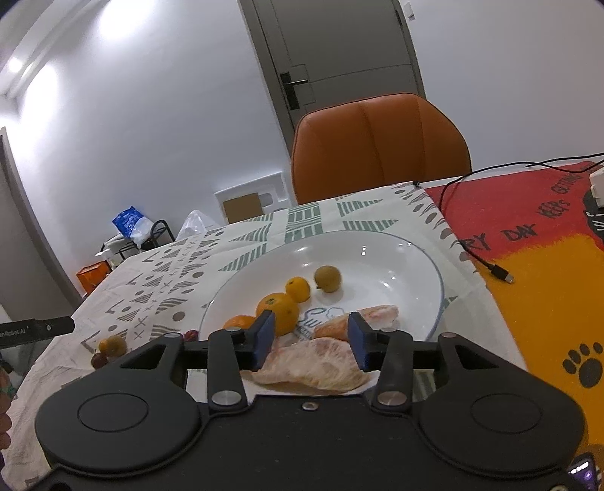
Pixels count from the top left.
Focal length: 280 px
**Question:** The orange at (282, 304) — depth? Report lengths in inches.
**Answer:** approximately 9.3 in

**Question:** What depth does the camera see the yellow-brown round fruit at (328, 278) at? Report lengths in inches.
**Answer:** approximately 10.5 in

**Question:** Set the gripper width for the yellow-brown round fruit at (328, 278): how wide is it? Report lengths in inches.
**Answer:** approximately 1.0 in

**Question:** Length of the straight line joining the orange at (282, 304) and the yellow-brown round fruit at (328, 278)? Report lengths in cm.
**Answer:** approximately 5.4 cm

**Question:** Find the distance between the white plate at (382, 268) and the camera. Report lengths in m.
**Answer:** approximately 0.266 m

